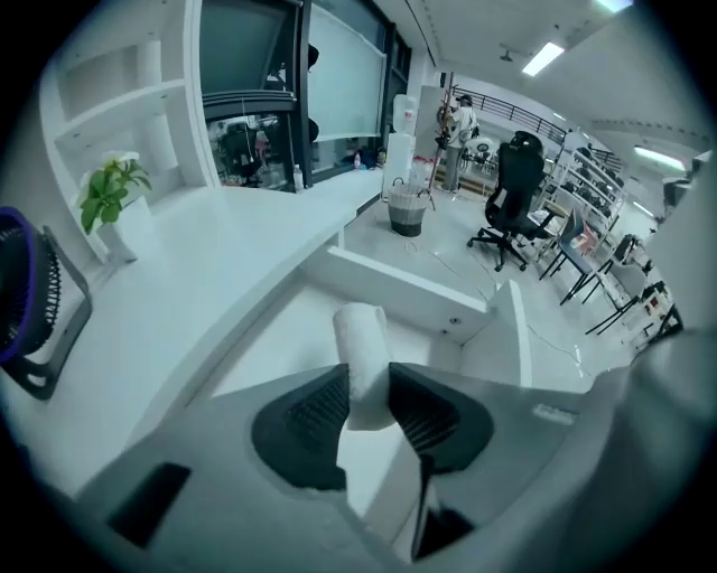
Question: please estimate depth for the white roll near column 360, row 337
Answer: Around 10.8 cm

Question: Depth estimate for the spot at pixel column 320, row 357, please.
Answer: Around 19.8 cm

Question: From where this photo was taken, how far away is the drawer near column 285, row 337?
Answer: Around 21.1 cm

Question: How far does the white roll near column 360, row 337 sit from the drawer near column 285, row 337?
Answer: Around 14.9 cm

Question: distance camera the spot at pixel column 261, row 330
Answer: Around 21.2 cm

